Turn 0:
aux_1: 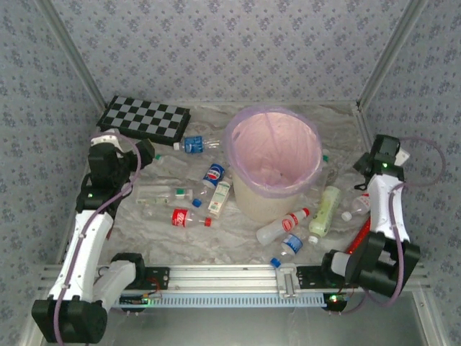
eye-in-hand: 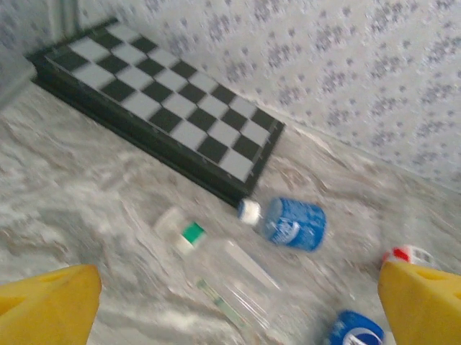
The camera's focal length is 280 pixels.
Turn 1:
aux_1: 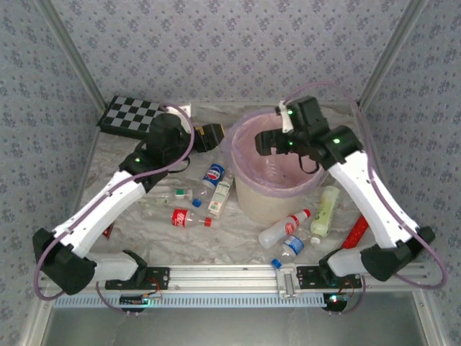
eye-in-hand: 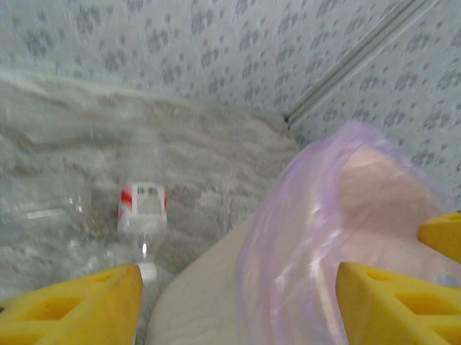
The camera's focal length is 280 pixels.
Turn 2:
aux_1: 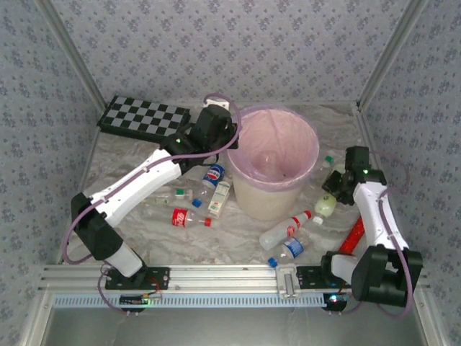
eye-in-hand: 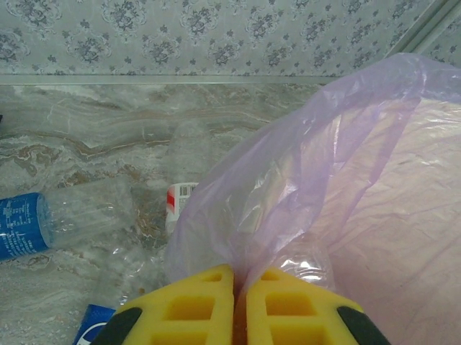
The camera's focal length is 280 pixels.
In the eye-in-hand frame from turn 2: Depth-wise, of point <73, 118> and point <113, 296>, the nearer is point <113, 296>.
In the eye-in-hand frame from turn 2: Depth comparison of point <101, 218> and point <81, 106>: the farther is point <81, 106>.
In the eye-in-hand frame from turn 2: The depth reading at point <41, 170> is 37.6 centimetres.
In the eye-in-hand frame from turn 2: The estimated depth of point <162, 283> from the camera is 35.0 centimetres.
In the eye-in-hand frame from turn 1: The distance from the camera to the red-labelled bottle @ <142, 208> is 36.5 centimetres.
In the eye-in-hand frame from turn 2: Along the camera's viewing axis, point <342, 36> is 57.9 centimetres out.
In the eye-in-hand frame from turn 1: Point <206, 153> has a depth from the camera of 57.5 centimetres.
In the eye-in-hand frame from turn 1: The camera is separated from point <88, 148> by 43.3 centimetres.
